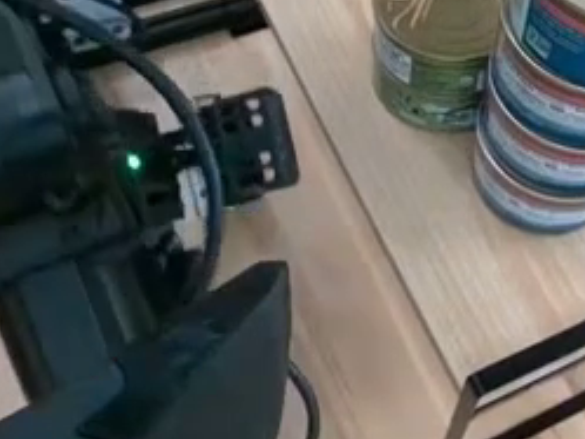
(1) Does the surface at (508, 362) lie farther from the camera than the surface at (261, 327)?
Solution: yes
(2) camera distance: the surface at (111, 12) less than the surface at (440, 393)?
Solution: no
(3) Figure out whether the surface at (471, 252) or the surface at (45, 142) is nearer the camera. Answer in a sentence.
Solution: The surface at (45, 142) is nearer.
